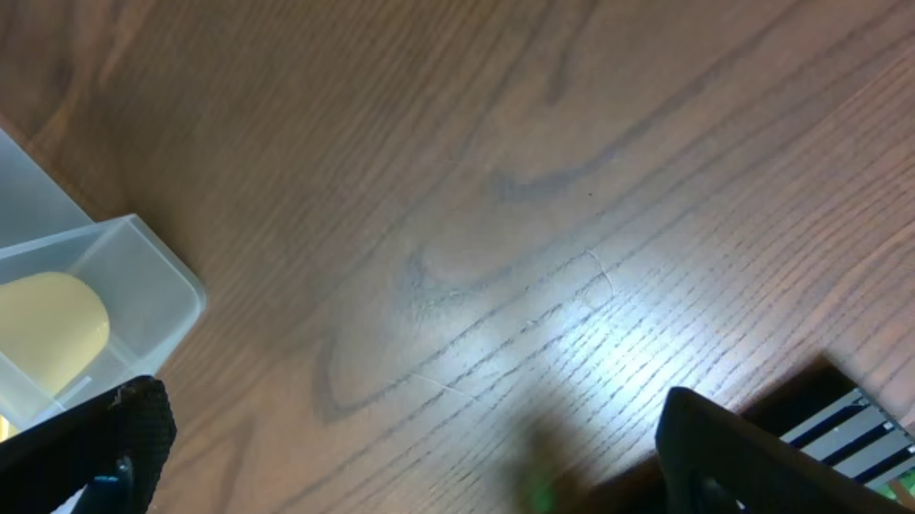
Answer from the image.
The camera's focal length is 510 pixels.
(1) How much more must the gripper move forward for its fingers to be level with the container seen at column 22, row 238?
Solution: Approximately 19.5 cm.
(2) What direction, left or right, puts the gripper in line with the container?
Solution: Left, no doubt.
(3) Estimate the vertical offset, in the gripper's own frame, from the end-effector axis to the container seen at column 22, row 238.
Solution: You'd move 5.1 cm down.
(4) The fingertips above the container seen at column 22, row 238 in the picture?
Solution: No.
